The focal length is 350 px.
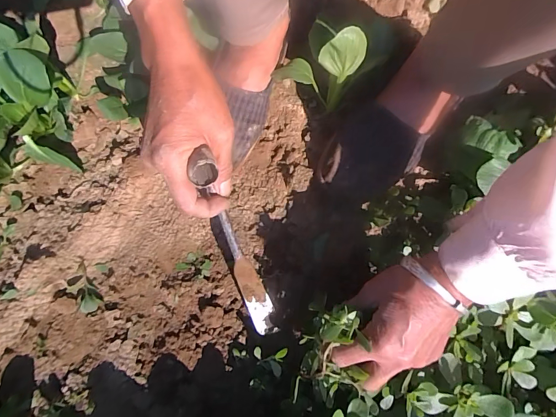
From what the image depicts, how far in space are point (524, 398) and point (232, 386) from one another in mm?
266

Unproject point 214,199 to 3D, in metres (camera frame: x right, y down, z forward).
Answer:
(-0.054, -0.007, 0.297)

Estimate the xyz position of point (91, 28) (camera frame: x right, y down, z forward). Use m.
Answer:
(-0.276, -0.267, 0.504)

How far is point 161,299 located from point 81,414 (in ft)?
0.449

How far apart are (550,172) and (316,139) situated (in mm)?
248

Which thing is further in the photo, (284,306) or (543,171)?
(284,306)

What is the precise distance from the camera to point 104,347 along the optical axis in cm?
37.7

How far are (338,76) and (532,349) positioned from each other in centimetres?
32.6

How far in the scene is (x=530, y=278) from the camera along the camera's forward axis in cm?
25.5

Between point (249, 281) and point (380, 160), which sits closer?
point (249, 281)

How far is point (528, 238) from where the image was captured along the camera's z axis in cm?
23.9

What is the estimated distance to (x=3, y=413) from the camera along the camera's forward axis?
34.0 cm

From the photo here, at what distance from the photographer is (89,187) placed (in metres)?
0.427

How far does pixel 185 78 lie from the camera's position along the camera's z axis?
0.850 feet

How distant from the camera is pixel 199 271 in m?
0.403

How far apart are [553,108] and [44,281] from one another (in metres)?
0.662

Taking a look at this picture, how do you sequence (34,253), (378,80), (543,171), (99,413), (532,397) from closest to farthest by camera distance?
(543,171) < (532,397) < (99,413) < (34,253) < (378,80)

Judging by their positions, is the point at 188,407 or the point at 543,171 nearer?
the point at 543,171

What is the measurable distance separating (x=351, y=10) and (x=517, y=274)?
1.383 ft

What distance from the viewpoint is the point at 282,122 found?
0.459 m

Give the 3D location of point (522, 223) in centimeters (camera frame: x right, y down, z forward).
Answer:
(15.5, 0.9, 23.9)

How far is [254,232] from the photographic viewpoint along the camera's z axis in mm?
423

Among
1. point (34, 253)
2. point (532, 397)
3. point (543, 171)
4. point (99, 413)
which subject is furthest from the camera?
point (34, 253)
